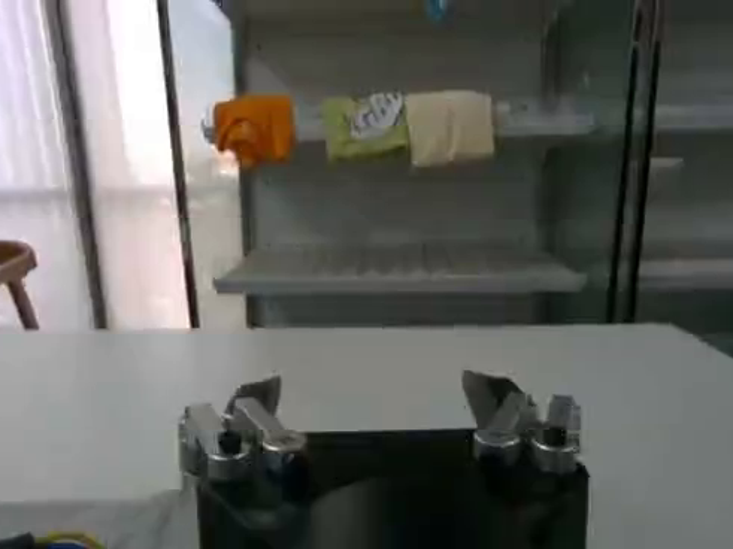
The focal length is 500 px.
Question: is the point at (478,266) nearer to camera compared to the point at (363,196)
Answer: Yes.

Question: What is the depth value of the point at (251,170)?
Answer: 1.53 m.

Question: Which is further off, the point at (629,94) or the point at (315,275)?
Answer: The point at (315,275).

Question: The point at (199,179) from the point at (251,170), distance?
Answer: 0.39 m.

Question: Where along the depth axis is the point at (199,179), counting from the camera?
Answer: 1.15 m.

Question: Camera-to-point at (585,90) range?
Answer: 1.20 m.

